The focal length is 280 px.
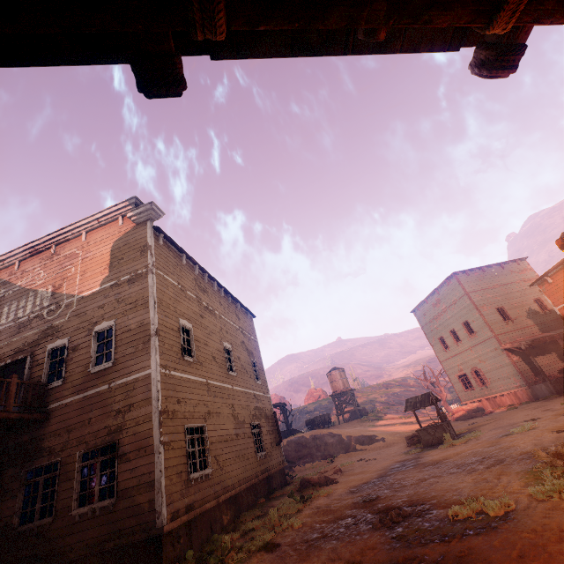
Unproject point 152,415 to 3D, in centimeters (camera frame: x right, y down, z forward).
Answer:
(-385, 395, 835)

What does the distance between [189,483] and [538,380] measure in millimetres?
24699

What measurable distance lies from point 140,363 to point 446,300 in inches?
1071

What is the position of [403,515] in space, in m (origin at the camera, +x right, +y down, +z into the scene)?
(2.61, 5.04, 6.07)

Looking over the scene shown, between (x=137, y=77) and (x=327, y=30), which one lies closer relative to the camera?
(x=137, y=77)

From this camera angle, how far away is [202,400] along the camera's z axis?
35.8 ft

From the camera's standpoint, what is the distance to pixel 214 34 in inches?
44.3

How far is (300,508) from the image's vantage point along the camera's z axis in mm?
9508

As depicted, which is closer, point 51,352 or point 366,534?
point 366,534

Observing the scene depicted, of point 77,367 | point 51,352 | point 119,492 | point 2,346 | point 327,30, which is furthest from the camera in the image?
point 2,346

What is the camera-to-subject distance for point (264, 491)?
13.6 m

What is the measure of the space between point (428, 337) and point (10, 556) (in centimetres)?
3278

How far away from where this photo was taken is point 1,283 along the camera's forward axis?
13.0 m

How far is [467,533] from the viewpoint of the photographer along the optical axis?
4609mm

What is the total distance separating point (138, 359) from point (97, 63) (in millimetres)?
9552

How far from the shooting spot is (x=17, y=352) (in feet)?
35.7

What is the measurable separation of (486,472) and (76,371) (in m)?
12.7

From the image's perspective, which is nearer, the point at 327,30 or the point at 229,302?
the point at 327,30

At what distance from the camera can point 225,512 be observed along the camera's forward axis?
32.6 ft

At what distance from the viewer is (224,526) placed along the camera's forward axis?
9.60m

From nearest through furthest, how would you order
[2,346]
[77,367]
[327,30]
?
1. [327,30]
2. [77,367]
3. [2,346]

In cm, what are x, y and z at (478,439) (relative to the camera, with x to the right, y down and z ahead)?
(837, 671, 1203)

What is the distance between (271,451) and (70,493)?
10311mm
